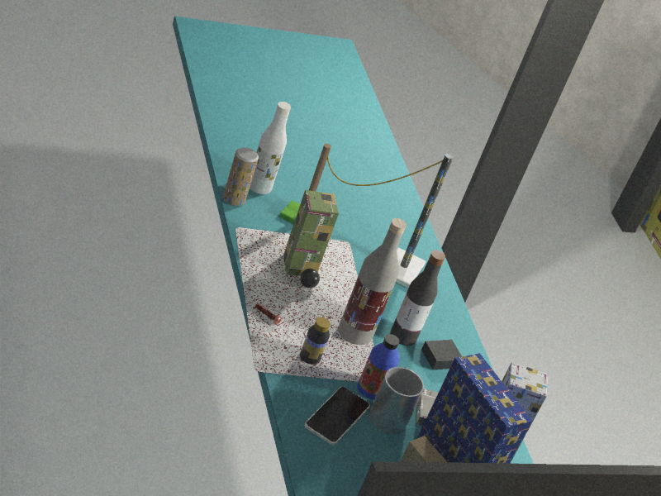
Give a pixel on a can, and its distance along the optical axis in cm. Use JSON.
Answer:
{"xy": [240, 176], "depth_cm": 291.8}

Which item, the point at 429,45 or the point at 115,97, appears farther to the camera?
the point at 429,45

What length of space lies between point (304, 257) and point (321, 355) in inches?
10.54

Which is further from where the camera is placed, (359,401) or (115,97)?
(115,97)

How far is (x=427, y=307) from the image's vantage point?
8.864ft

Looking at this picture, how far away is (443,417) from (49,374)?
1556mm

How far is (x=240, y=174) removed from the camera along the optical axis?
114.79 inches

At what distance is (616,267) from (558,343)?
1.976 ft

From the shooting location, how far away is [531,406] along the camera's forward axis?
2.461 meters

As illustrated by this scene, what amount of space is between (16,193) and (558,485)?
8.513 feet

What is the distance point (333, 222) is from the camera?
2759mm

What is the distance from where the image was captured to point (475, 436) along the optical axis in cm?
239.1

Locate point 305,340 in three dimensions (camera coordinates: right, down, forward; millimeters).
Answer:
(-51, 186, 2621)

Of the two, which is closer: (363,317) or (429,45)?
(363,317)

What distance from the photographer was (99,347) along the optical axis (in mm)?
3792

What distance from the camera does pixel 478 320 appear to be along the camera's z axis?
4.393 metres

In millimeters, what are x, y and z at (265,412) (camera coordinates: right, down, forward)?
(-188, 477, 3779)

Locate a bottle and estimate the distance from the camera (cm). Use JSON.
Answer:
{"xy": [270, 151], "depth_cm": 296.6}

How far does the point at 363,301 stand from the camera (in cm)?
265.3
